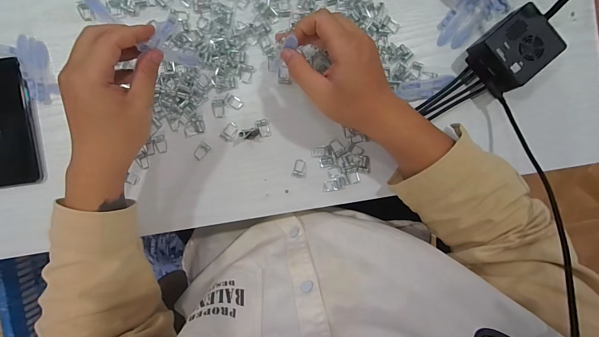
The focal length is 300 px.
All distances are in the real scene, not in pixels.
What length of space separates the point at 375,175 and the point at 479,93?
175 mm

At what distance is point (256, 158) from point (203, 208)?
0.099 meters

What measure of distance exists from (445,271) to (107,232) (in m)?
0.358

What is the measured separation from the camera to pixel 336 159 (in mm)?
406

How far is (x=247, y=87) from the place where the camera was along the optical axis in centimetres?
40.3

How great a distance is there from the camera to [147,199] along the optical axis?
409 mm

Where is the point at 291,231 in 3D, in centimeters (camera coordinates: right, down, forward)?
(-1.3, 9.5, 45.6)

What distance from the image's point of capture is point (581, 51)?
403mm

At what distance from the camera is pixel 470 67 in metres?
0.403

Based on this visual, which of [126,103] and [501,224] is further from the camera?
[501,224]

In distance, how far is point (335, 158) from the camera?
15.99 inches

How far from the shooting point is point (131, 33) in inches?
11.44

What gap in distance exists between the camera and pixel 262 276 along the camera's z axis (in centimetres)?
38.8

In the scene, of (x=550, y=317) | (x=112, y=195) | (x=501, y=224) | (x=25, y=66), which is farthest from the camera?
(x=25, y=66)

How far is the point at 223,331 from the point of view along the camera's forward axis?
311 mm

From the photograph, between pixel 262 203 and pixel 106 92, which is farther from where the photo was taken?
pixel 262 203

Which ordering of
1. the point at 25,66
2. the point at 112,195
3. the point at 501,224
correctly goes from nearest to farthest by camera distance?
the point at 112,195 < the point at 501,224 < the point at 25,66

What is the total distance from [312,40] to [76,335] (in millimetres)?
395

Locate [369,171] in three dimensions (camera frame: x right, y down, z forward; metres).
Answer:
(0.095, 0.004, 0.410)

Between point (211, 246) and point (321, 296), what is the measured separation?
0.755ft

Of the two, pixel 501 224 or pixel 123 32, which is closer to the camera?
pixel 123 32

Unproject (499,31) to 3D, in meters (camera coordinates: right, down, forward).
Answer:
(0.236, -0.162, 0.359)

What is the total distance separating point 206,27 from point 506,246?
17.76 inches
